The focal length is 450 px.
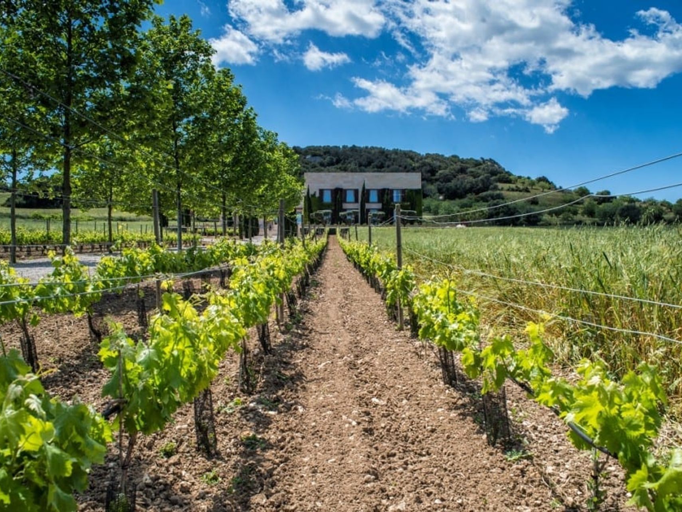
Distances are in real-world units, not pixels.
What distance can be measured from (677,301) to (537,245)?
3.36 metres

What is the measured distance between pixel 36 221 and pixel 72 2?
128 feet

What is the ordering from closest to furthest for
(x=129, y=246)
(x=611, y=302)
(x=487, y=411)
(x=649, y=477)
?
(x=649, y=477), (x=487, y=411), (x=611, y=302), (x=129, y=246)

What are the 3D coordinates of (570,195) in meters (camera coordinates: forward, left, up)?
(13.58, -6.86, 1.79)

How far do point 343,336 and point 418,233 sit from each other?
1253cm

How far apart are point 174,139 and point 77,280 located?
26.1ft

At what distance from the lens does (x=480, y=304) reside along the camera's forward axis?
6594 millimetres

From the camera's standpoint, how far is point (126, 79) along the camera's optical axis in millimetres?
9552

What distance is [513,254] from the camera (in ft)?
22.8

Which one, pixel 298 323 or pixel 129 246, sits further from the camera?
pixel 129 246

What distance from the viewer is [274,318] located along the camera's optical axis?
7622mm

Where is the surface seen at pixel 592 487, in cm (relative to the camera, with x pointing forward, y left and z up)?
(256, -142, -130)

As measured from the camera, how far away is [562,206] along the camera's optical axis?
14.9ft

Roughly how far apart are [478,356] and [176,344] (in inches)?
84.0

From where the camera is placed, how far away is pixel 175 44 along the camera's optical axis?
12.5 m

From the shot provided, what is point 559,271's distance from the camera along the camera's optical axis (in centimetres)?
536

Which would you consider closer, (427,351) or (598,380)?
(598,380)

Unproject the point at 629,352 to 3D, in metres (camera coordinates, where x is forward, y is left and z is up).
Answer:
(3.70, -2.34, -0.78)

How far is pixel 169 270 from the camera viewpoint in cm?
849

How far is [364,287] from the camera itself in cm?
1214

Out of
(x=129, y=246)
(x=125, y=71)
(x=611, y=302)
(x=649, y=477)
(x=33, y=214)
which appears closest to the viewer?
(x=649, y=477)

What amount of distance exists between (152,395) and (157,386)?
0.27ft

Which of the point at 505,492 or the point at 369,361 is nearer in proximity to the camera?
the point at 505,492
